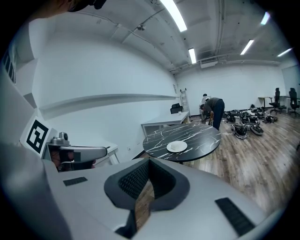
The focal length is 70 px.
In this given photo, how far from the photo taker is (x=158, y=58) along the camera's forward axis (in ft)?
8.128

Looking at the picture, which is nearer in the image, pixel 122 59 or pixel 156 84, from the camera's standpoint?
pixel 122 59

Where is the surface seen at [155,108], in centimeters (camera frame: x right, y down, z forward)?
(17.9, -44.9, 234.9)

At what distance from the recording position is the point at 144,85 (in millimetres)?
1816

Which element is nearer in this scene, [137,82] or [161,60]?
[137,82]

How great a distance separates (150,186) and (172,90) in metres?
3.832

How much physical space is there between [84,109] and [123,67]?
1230 mm

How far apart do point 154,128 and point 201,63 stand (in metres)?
4.217

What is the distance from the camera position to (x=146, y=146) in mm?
649

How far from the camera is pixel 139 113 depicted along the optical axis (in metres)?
1.799

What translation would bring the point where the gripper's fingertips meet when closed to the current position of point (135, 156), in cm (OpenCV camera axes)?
(-33.4, 76.2, 141.2)

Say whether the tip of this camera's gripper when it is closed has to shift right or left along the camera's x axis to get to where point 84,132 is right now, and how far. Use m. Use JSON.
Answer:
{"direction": "left", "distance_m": 0.983}

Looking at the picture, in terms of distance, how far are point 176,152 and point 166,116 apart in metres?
1.560

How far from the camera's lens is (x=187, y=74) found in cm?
373.4

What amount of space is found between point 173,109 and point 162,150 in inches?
96.13

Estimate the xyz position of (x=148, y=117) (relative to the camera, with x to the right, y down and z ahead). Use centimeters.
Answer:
(-3.6, -11.5, 204.2)

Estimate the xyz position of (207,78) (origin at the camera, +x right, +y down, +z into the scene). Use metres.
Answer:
(3.343, -2.512, 3.044)

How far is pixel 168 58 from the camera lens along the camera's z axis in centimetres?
253.2

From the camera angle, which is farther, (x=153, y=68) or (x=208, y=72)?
(x=208, y=72)

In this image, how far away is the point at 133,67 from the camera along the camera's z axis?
1.563m

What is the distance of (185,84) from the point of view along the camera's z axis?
158.03 inches

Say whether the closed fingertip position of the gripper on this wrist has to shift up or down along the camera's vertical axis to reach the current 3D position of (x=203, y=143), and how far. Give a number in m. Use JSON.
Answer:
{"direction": "down", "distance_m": 0.109}

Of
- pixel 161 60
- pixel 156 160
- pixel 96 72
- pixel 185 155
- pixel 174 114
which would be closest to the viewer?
pixel 156 160

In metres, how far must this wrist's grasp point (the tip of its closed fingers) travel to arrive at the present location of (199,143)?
0.536

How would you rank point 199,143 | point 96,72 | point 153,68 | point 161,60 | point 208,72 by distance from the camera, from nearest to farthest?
point 199,143
point 96,72
point 153,68
point 161,60
point 208,72

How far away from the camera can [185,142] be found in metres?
0.544

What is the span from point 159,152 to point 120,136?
1.040 m
